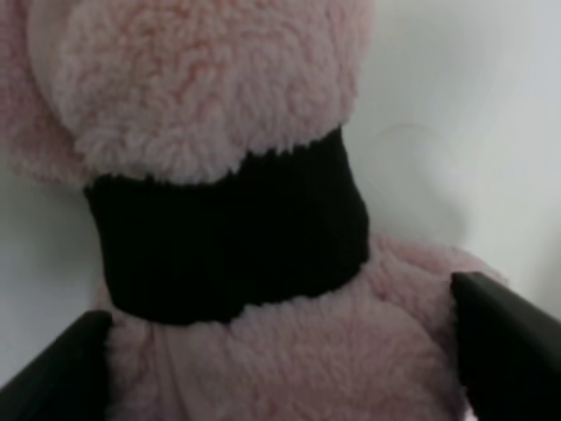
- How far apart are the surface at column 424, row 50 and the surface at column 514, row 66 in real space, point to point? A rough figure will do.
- About 29 millimeters
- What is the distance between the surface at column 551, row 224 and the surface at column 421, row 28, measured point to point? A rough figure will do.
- About 72 millimeters
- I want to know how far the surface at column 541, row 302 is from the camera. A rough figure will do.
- About 164 millimeters
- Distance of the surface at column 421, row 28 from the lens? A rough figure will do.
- About 147 millimeters
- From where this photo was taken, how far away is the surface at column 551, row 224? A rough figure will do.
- About 163 millimeters
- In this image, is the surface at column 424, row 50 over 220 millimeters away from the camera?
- No
